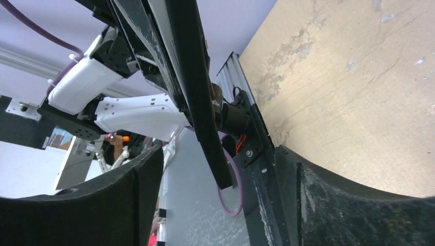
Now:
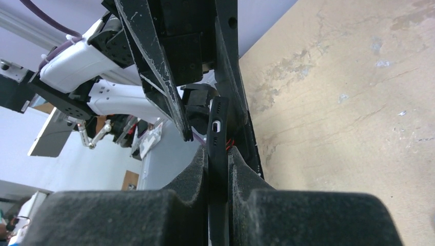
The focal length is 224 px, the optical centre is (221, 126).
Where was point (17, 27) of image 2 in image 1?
[26, 65]
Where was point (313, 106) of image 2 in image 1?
[320, 81]
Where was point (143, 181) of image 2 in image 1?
[164, 198]
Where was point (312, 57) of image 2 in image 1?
[311, 34]
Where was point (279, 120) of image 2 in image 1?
[288, 104]
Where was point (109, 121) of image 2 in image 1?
[126, 147]
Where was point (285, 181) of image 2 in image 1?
hidden
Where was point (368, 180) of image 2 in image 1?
[396, 141]
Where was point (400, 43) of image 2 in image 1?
out of view
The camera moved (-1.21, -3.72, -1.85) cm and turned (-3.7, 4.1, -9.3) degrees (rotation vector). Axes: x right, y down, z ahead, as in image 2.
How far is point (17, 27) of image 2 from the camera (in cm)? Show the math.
Same point in image 1: (26, 65)
Lens distortion: small
Without the rotation = (26, 65) rotated by (3.7, -4.1, 9.3) degrees = (6, 9)
Disparity in y = 9 - 27 = -18 px
Pixels from centre = 9 - 126 = -117 px
Depth = (focal length * move down - pixels from centre * move ahead) / disparity = (224 * (-3.72) - (-117) * (-1.85)) / (-18) = (-833.28 - 216.45) / (-18) = -1049.73 / (-18) = 58.3 cm
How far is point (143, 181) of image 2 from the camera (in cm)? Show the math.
Same point in image 1: (164, 198)
Lens distortion: small
Without the rotation = (164, 198) rotated by (3.7, -4.1, 9.3) degrees = (138, 172)
Disparity in y = 172 - 181 = -9 px, too small to triangulate
Estimated depth ~ 83.9 cm
